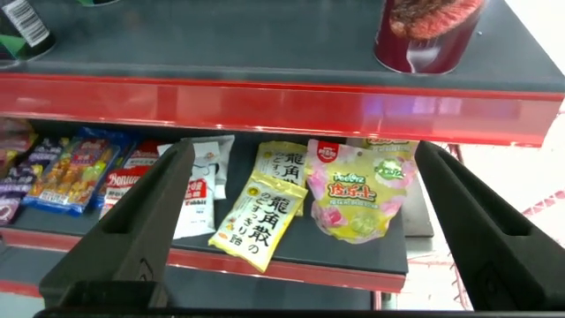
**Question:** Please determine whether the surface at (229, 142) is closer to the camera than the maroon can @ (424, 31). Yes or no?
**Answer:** No.

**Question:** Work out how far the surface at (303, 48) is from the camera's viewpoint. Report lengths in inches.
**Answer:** 9.8 in.

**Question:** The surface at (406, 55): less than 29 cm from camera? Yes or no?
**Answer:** Yes.

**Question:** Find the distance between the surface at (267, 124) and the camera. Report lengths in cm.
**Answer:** 24.8 cm.

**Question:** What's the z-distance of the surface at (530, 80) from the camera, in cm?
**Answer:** 20.0 cm.

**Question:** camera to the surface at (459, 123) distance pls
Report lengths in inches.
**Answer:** 8.6 in.

